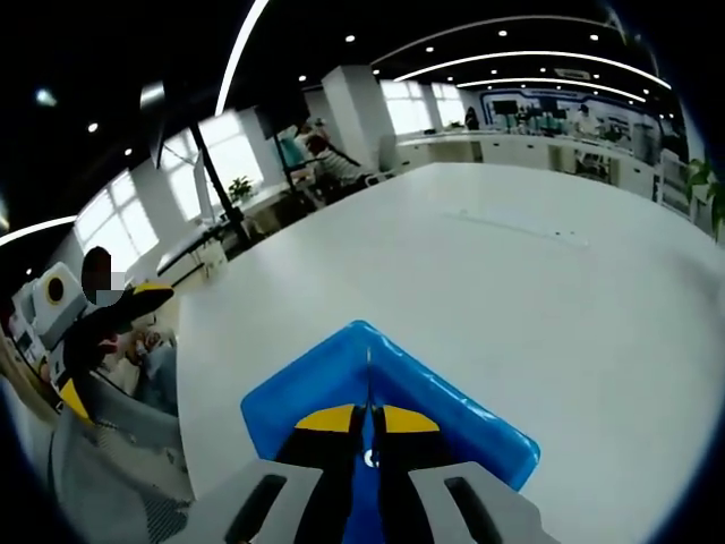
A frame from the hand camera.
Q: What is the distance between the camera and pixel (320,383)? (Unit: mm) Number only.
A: 188
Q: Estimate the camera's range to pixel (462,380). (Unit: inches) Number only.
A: 7.0
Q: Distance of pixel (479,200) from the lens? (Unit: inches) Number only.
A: 18.9
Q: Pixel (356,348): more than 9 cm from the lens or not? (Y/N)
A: Y.
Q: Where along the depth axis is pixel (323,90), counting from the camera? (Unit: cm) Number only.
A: 333.0
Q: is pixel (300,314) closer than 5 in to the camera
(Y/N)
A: N.
